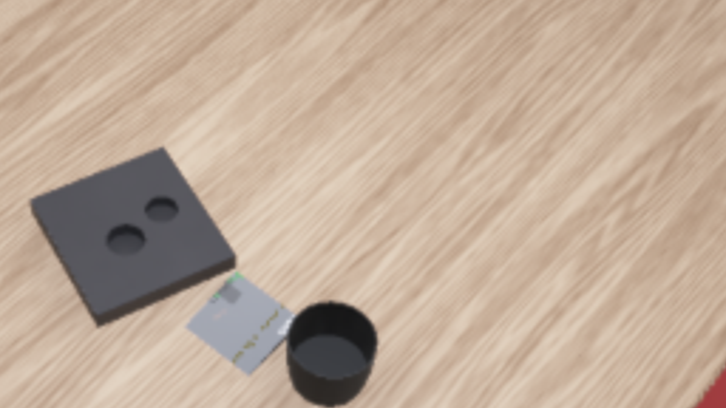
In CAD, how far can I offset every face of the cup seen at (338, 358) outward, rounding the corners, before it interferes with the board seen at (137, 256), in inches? 3.7 inches
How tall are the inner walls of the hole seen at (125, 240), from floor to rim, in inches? 0.5 inches
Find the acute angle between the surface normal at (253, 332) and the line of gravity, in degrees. 11 degrees
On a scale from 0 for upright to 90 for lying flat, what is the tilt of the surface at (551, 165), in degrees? 90 degrees
